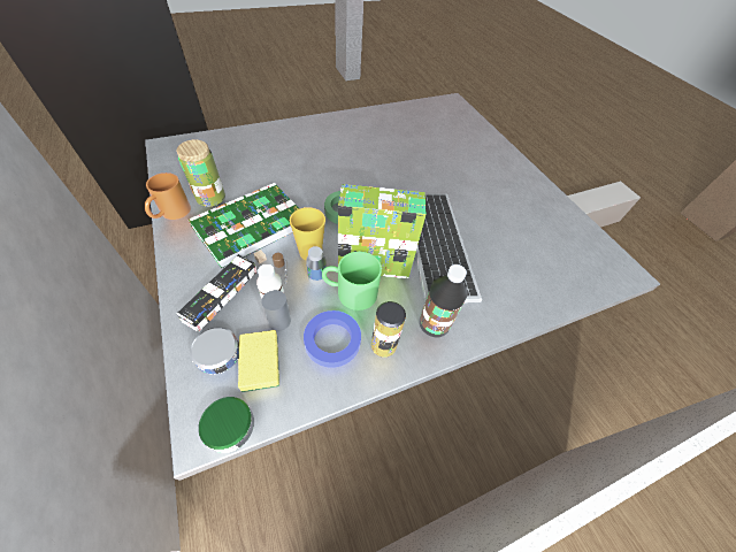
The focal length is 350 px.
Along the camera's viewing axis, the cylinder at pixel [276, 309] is 67 centimeters out.
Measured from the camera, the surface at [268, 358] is 67 centimeters away.
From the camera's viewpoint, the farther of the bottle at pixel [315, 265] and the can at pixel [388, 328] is the bottle.
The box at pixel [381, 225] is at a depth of 70 centimeters.
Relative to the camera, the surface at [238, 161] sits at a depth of 105 centimeters.
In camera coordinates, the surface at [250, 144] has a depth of 111 centimeters.
